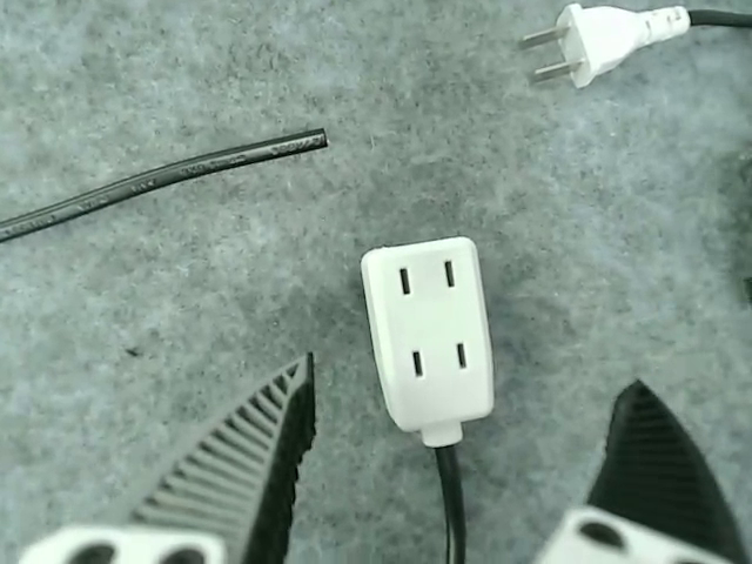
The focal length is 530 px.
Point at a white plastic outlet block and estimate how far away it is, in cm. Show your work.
Pixel: (423, 335)
Opposite edges: (416, 243), (446, 444)
Size in the image = √((446 - 416)² + (444 - 243)²) = 203 px
True size ≈ 5.6 cm
Distance = focal length × true size / size in the image = 530 × 5.6 / 203 = 14.6 cm
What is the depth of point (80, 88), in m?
0.158
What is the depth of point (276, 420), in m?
0.096
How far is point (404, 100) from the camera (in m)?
0.170
